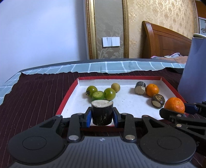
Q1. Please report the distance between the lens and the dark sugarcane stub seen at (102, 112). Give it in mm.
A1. 126 mm

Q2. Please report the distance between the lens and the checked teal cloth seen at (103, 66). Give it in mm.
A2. 506 mm

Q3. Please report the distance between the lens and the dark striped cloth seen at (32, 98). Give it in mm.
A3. 288 mm

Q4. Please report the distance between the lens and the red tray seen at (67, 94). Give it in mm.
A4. 247 mm

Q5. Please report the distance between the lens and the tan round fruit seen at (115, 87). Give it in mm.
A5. 288 mm

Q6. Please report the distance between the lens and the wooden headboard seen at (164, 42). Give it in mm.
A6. 963 mm

